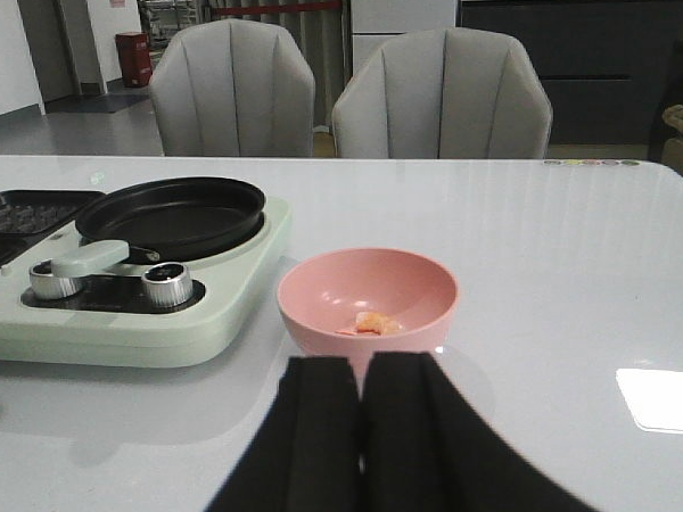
> Please tell me the depth of the bowl at (367, 304) as seen from the camera.
(A) 17.9 in
(B) 12.8 in
A
> Tell me the distance from the viewpoint to point (454, 500).
(A) 3.0 in
(B) 5.4 in
(C) 0.9 in
(D) 1.6 in
A
> Give me the depth of point (587, 341).
(A) 17.3 in
(B) 30.6 in
A
> What is the Euclidean distance between the bowl at (367, 304) and point (402, 233)?
(A) 7.7 in
(B) 5.1 in
A
> whether point (246, 337) is farther from the viewer than point (617, 479)
(A) No
(B) Yes
B
> How far does the camera sit from point (447, 413)?
(A) 1.0 in
(B) 1.9 in
(C) 3.5 in
(D) 0.6 in
C
> How far is point (679, 505) from me, looking through this camera?
(A) 11.9 in
(B) 32.4 in
(C) 19.6 in
(D) 53.4 in
A
